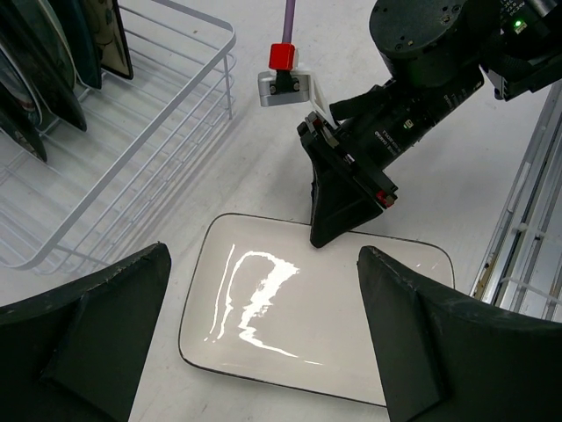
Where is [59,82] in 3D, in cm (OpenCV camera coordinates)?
(-22.9, -14.0, 36.3)

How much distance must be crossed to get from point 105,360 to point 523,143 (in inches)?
19.60

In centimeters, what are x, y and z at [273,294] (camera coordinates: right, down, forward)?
(-0.1, 8.2, 35.1)

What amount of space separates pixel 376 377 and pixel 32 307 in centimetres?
31.0

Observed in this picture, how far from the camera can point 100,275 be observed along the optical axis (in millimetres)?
105

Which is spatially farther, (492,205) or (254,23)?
(254,23)

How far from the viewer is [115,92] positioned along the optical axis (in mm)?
477

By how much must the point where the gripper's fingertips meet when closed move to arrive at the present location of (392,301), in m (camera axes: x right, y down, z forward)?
(0.042, 0.010, -0.043)

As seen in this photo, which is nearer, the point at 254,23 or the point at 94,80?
the point at 94,80

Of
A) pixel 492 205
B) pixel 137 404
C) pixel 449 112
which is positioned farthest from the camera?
pixel 492 205

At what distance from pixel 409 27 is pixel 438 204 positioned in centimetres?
23.0

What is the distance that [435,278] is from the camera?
13.51 inches

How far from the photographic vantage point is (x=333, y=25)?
1.680 ft

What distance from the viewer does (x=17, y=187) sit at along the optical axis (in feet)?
1.39

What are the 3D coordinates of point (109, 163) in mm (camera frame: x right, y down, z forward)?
(-209, -64, 433)

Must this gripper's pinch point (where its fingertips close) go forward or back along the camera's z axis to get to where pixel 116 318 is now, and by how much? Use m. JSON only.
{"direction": "back", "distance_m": 0.046}

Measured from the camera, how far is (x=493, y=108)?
0.44 m

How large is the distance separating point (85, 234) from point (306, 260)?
0.840 feet

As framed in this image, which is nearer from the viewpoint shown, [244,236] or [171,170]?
[244,236]

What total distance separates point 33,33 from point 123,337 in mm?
367

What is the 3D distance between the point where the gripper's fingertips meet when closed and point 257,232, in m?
0.22

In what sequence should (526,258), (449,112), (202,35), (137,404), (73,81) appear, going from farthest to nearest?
(202,35) > (73,81) > (526,258) > (137,404) > (449,112)

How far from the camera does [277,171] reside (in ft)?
1.38

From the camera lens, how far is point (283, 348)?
32.9cm

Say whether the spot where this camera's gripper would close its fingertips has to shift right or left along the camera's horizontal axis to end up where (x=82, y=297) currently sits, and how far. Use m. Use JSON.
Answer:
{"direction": "left", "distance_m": 0.044}

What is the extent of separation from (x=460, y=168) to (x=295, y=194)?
20.2cm

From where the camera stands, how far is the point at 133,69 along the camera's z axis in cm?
49.3
